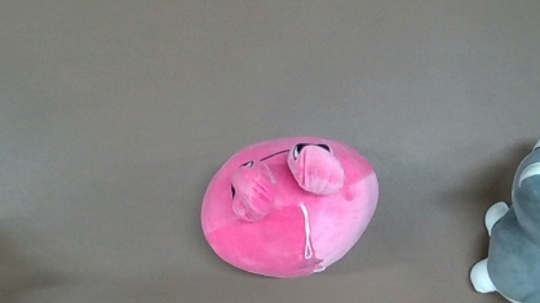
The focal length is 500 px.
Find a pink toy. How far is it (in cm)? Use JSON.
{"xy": [288, 204], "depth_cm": 46.0}
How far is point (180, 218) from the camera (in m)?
0.61
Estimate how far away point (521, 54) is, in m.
0.61
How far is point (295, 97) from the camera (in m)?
0.61
